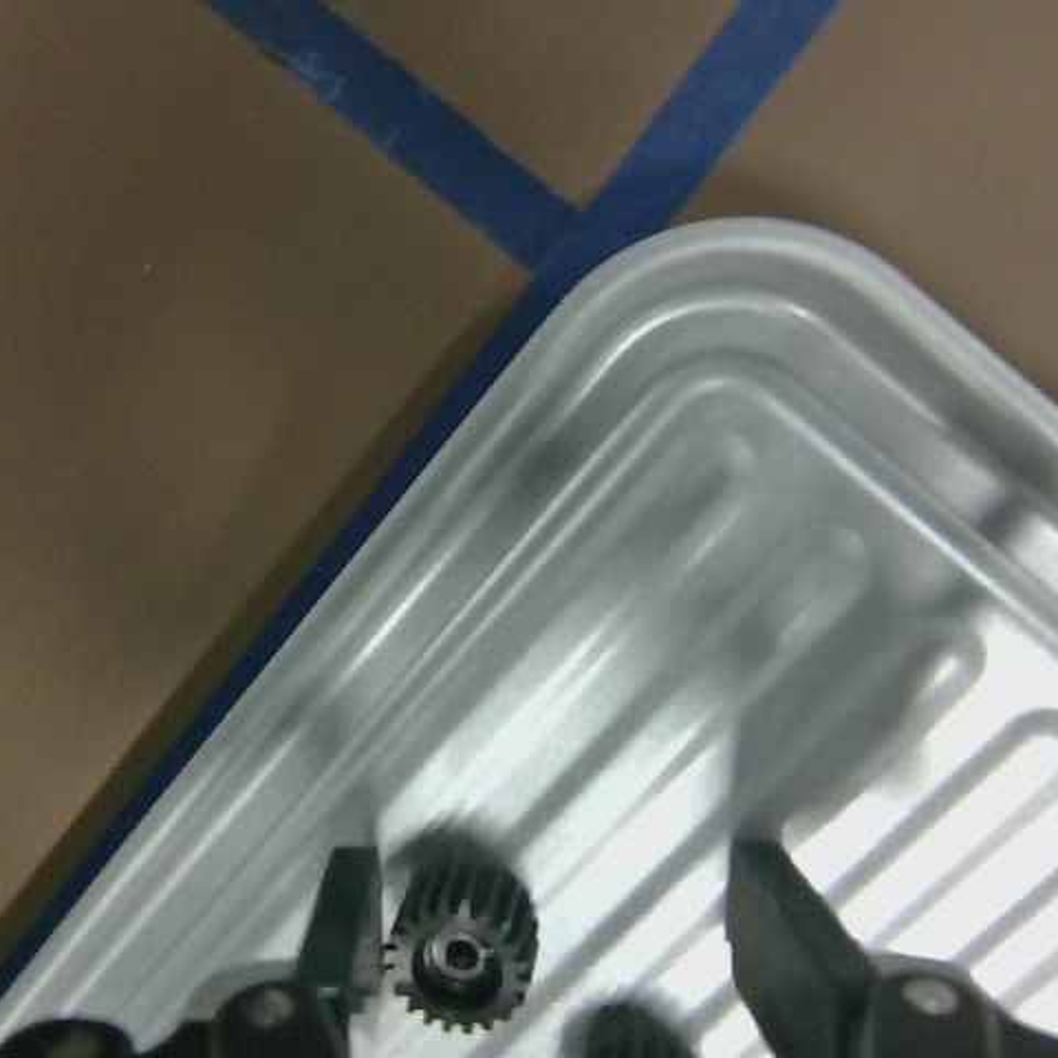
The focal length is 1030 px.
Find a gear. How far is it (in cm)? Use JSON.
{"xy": [463, 946], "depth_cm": 14.7}
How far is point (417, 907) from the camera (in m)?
0.146
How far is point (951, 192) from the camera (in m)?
0.129
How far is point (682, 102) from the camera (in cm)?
13.1
